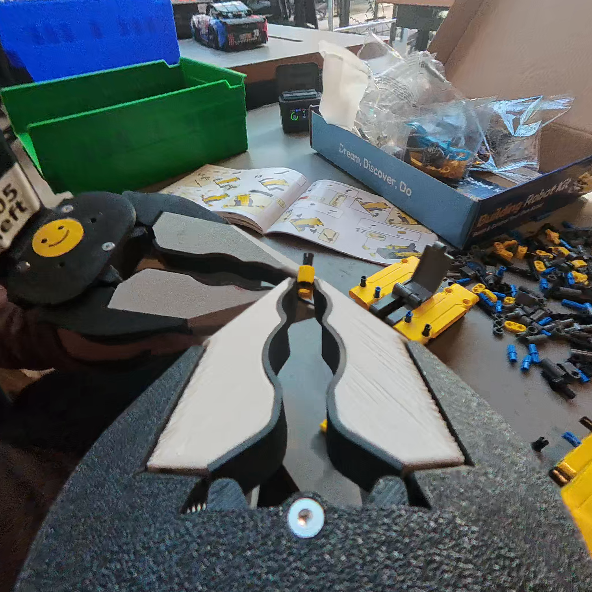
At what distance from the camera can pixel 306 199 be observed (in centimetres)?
40.3

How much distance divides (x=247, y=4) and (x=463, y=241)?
384.0 cm

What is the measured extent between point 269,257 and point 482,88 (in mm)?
536

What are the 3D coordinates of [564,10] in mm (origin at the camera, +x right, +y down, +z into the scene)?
(351, -370, 424)

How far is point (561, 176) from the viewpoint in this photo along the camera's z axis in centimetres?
32.7

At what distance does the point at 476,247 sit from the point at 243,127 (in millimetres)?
394

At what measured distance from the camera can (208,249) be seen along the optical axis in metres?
0.170

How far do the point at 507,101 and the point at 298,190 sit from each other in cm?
30.1

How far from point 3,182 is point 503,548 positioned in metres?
0.218

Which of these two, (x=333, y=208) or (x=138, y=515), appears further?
(x=333, y=208)

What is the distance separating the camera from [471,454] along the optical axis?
0.062 meters

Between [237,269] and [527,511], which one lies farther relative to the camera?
[237,269]

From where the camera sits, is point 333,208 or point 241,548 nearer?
point 241,548

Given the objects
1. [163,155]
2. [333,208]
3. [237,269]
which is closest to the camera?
[237,269]

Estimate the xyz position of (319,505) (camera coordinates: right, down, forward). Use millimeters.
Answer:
(4, 36, 52)

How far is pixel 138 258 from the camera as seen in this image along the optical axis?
7.35 inches

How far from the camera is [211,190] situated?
1.443 feet

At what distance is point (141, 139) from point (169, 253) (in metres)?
0.350

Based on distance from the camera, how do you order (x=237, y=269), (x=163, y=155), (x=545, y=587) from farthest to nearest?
(x=163, y=155)
(x=237, y=269)
(x=545, y=587)

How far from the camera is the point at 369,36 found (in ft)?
1.161

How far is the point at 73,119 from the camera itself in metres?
0.378

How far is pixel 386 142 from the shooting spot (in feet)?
1.234

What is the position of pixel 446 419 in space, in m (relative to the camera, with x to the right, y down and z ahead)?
(0.035, 0.029, 0.070)
